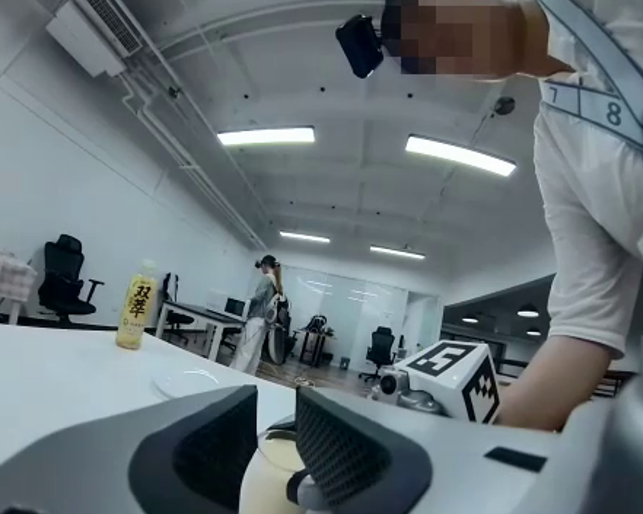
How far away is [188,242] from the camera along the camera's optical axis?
364.7 centimetres

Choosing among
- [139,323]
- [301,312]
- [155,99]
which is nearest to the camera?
[139,323]

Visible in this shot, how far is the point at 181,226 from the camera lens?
134.30 inches

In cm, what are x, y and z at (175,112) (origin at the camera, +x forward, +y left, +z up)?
(252.3, 200.2, 221.4)

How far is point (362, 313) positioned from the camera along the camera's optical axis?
5448 millimetres

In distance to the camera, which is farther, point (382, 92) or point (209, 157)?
point (209, 157)

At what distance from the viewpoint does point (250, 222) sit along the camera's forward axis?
5376 millimetres

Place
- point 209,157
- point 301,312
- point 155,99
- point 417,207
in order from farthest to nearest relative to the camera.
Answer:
1. point 301,312
2. point 417,207
3. point 209,157
4. point 155,99

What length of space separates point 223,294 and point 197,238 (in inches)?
88.27

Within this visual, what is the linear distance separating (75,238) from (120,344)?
2.557 metres

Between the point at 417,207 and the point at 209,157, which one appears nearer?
the point at 209,157

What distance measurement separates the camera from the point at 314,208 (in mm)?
5452

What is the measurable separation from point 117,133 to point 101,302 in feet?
7.481

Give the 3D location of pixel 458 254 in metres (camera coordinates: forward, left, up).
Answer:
(5.411, -3.508, 0.135)

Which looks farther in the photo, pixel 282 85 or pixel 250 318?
pixel 282 85

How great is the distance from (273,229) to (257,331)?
4.363 m

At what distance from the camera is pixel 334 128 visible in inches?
122.39

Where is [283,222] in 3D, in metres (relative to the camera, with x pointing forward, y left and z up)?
(6.159, 1.048, 1.004)

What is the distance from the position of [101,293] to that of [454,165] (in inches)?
213.63

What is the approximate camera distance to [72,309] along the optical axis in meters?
1.240

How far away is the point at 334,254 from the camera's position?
19.498ft

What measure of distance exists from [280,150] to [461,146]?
110.11 inches

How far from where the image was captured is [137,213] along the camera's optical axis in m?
2.484
